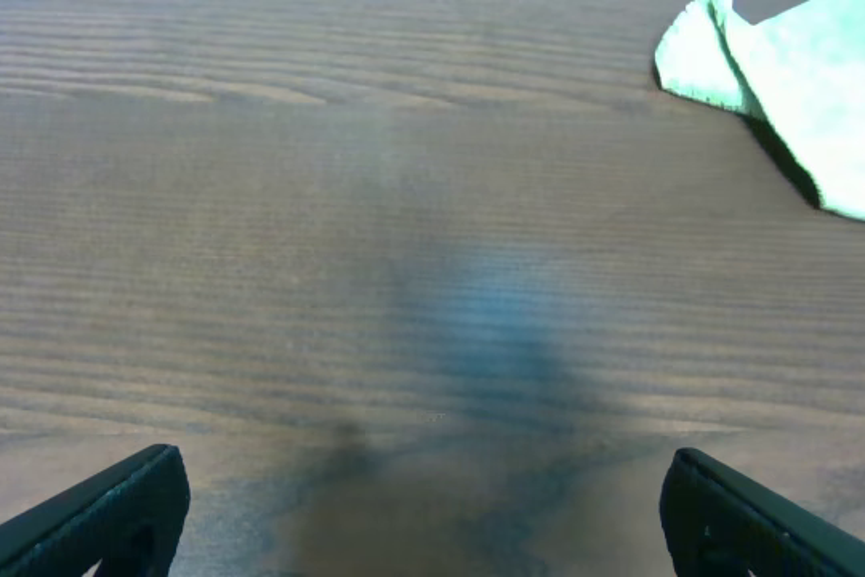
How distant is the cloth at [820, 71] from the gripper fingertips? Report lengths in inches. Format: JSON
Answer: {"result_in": 14.3}
